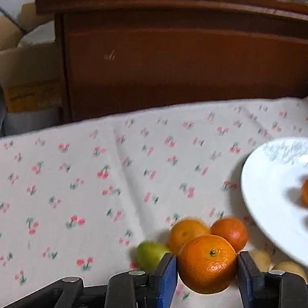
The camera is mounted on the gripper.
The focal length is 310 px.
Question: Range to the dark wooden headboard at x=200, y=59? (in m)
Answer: That's 0.422 metres.

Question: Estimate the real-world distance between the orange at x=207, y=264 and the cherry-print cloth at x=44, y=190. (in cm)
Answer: Best guess: 21.3 centimetres.

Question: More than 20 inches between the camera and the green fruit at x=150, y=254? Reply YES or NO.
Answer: NO

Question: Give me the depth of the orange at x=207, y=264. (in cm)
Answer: Close to 13.4 centimetres.

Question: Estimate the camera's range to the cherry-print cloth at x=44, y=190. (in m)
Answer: 0.296 metres from the camera.

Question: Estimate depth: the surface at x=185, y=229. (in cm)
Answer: Roughly 22.7 centimetres from the viewpoint.

